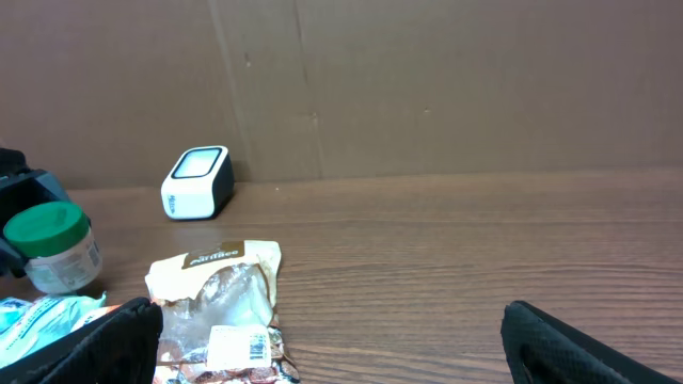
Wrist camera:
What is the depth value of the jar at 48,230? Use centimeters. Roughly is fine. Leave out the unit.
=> 35
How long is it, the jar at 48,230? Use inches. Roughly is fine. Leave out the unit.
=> 4
